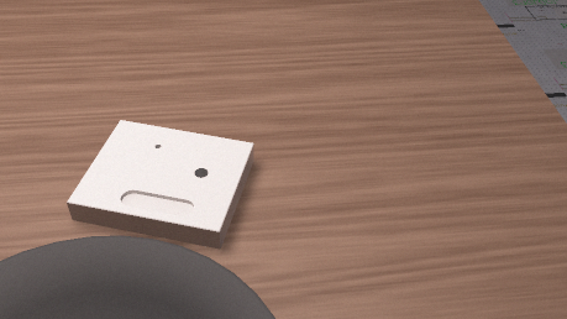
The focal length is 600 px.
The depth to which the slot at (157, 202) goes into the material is 0.3 cm.
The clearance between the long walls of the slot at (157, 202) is 1.4 cm.
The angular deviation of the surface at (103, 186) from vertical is 90 degrees.
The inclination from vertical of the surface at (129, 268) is 60 degrees.
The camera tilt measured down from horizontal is 42 degrees.
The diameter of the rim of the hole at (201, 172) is 0.9 cm.
